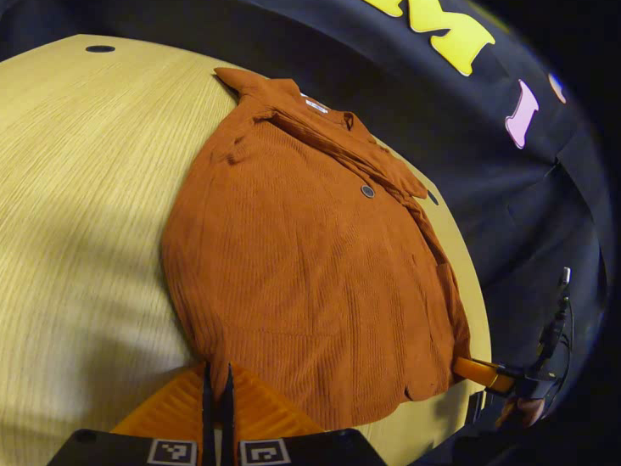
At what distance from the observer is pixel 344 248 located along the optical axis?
0.253 metres

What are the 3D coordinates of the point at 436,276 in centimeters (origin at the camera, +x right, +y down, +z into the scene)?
(19.6, 6.5, 37.6)

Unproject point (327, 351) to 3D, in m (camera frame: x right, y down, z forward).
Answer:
(0.017, 0.093, 0.176)

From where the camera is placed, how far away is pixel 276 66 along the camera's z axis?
0.474 meters

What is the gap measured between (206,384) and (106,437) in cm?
6.1

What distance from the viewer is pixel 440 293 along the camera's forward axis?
14.09 inches

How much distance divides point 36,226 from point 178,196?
0.329ft

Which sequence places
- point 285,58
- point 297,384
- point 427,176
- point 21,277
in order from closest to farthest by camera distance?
1. point 21,277
2. point 297,384
3. point 285,58
4. point 427,176

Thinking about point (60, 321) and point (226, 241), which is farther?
point (226, 241)

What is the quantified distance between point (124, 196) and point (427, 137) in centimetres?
73.5

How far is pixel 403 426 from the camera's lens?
0.197m

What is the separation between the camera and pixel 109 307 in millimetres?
107

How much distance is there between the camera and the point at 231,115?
0.273 meters

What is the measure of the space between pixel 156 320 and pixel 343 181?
0.281 m

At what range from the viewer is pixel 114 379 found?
8.8cm

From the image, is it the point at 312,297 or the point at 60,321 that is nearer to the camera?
the point at 60,321

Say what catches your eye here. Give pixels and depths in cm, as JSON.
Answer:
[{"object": "rust-orange ribbed garment", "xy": [308, 270], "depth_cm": 20.8}, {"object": "wooden table", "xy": [2, 244], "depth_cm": 7.6}]

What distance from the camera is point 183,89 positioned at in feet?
0.936
